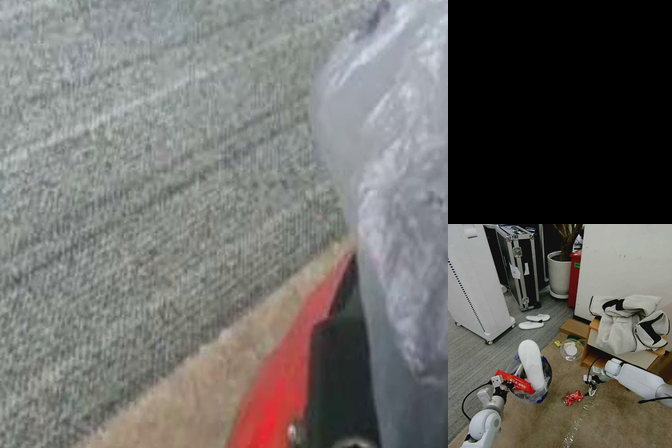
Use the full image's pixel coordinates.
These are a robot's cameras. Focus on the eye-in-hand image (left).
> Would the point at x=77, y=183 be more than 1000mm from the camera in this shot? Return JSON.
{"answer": false}
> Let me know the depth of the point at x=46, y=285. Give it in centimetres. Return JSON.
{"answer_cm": 46.4}
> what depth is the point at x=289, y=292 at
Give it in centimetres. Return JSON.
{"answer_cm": 49.9}
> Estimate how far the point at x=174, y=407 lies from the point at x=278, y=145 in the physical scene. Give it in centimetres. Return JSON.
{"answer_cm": 22.6}
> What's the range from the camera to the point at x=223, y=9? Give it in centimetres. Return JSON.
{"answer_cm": 66.7}
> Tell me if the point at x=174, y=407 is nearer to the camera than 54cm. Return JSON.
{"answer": true}
